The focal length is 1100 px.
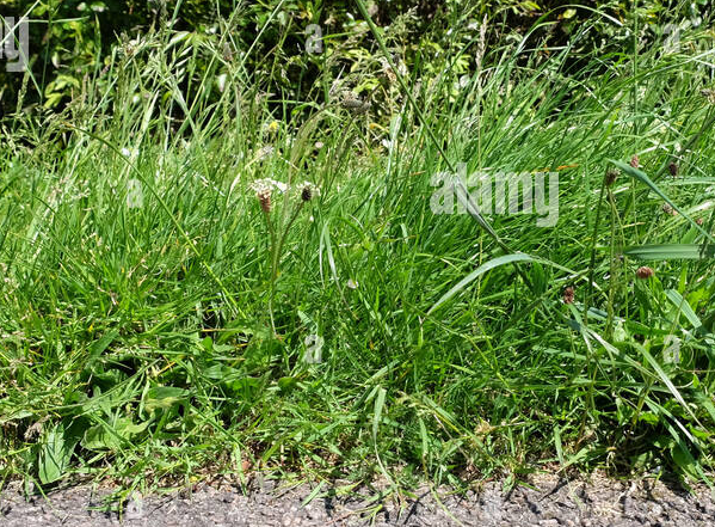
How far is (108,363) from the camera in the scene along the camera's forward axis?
8.87 feet

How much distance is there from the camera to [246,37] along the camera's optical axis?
4.35 metres

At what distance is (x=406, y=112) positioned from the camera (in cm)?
339

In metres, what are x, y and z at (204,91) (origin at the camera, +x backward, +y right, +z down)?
(-3.31, -0.44, -0.51)

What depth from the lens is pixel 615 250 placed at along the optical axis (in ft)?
7.82

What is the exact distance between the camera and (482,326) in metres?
2.66

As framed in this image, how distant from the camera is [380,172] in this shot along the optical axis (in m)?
3.16

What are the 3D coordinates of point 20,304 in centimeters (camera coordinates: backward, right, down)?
(-274, -79, 10)

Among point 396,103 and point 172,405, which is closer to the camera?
point 172,405

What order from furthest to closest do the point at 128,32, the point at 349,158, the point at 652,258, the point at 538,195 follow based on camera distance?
the point at 128,32 > the point at 349,158 > the point at 538,195 > the point at 652,258

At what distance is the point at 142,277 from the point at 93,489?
20.5 inches

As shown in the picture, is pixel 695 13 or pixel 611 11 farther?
pixel 611 11

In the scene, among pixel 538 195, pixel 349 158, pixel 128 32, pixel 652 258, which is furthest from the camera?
pixel 128 32

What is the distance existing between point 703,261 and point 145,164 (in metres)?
1.58

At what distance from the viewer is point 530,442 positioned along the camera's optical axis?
257cm

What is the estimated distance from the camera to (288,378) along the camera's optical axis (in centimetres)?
256

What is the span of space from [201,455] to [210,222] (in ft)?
2.11

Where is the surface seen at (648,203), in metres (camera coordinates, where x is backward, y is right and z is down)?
(-2.80, 0.76, -0.16)

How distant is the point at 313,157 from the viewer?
371 cm

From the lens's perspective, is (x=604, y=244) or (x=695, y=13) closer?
(x=604, y=244)

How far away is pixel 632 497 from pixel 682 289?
55 cm

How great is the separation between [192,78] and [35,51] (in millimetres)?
1250

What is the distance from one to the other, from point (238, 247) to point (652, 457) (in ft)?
3.85
